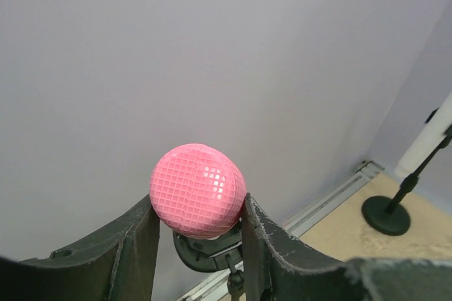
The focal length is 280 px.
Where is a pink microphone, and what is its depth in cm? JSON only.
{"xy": [198, 189], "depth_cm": 12.1}
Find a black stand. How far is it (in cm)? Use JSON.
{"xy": [385, 213], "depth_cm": 66.8}
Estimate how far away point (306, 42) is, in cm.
37.2
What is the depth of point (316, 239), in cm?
64.1
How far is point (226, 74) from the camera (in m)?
0.323
